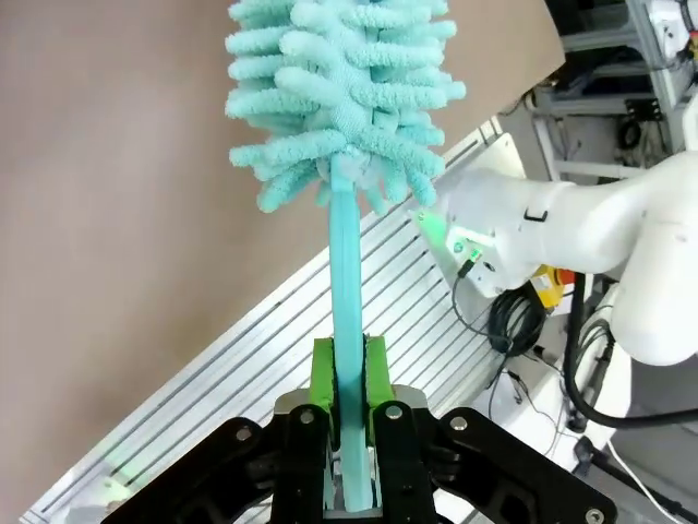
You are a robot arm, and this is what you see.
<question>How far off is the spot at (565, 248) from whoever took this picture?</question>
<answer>It's roughly 0.436m from the lens.</answer>
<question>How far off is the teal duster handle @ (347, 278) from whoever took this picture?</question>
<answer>It's roughly 0.122m from the lens.</answer>
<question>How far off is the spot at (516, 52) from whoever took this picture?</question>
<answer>It's roughly 0.417m from the lens.</answer>
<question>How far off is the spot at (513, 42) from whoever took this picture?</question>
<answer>It's roughly 0.411m from the lens.</answer>
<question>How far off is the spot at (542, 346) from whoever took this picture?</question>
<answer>It's roughly 0.753m from the lens.</answer>
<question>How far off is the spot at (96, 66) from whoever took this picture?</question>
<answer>It's roughly 0.239m from the lens.</answer>
